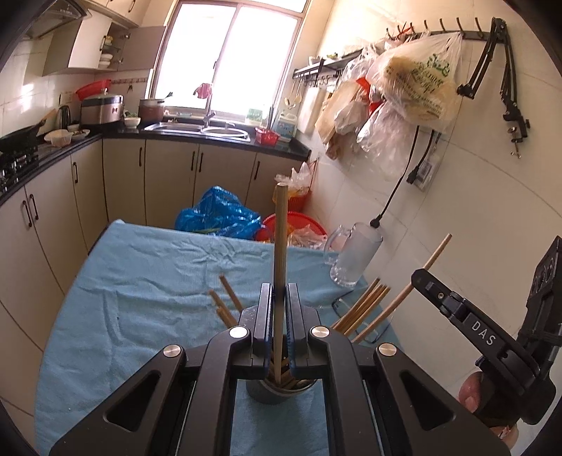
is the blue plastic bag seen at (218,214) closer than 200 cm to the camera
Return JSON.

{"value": true}

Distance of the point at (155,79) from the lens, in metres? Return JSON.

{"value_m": 1.268}

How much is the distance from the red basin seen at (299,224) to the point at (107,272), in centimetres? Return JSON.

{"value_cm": 81.3}

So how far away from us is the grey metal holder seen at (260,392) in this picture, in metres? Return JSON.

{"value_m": 0.228}

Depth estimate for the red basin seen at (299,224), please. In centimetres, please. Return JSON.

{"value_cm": 100.5}

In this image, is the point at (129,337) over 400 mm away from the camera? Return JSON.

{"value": false}

